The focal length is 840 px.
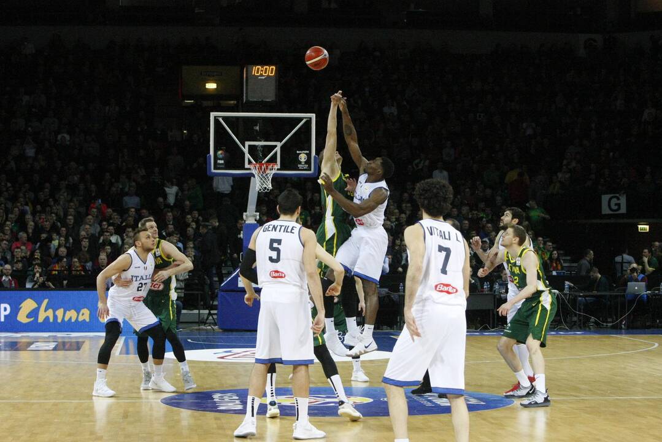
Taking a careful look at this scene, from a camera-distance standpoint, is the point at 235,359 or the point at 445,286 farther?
the point at 235,359

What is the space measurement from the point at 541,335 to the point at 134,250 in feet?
14.8

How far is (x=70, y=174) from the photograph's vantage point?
69.8 ft

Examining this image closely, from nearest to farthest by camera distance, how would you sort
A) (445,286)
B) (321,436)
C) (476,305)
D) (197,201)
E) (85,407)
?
1. (445,286)
2. (321,436)
3. (85,407)
4. (476,305)
5. (197,201)

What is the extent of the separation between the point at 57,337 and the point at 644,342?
1115cm

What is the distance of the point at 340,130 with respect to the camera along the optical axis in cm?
2556

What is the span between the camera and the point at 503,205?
899 inches

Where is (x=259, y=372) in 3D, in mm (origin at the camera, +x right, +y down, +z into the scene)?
(-601, 1283, 7086)

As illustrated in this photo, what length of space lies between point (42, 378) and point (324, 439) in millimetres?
5114

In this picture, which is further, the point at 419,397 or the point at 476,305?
the point at 476,305

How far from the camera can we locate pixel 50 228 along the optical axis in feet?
61.0

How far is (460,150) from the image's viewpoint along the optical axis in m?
24.6

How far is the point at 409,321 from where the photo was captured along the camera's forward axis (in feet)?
18.7

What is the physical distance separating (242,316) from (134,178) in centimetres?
639

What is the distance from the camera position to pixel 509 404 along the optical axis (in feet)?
29.1

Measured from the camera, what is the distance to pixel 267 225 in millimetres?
7152

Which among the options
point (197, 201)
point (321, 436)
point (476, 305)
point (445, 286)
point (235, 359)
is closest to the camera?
point (445, 286)

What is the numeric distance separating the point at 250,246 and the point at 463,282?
2.13 meters

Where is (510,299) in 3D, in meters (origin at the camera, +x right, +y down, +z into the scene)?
(1.92, 0.84, 8.95)

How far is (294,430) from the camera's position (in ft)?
23.5

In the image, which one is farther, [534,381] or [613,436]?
[534,381]

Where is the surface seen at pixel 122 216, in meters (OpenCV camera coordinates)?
(-5.07, -0.11, 20.41)

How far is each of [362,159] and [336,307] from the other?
202cm
